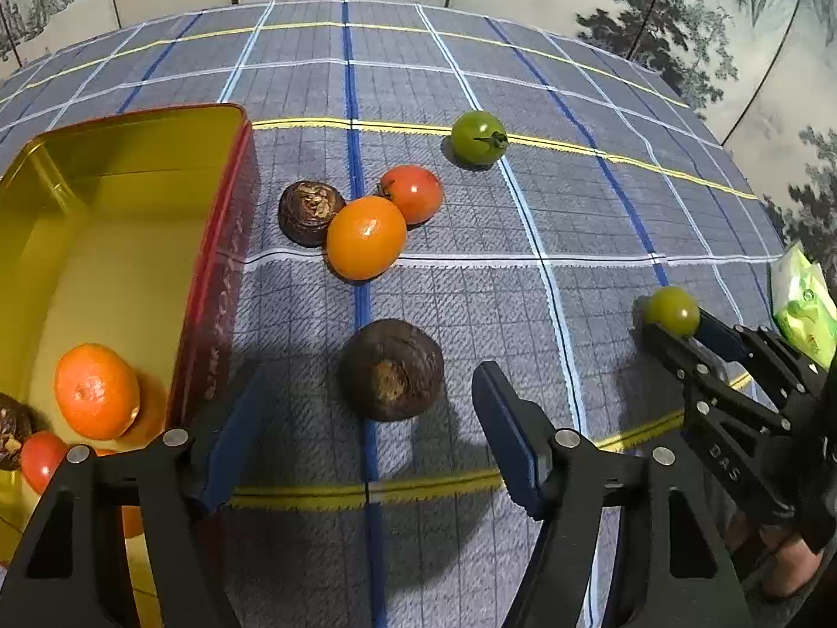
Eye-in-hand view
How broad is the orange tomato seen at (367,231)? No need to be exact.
0.04 metres
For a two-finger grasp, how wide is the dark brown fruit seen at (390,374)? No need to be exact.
0.04 metres
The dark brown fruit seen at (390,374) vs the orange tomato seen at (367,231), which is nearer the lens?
The dark brown fruit
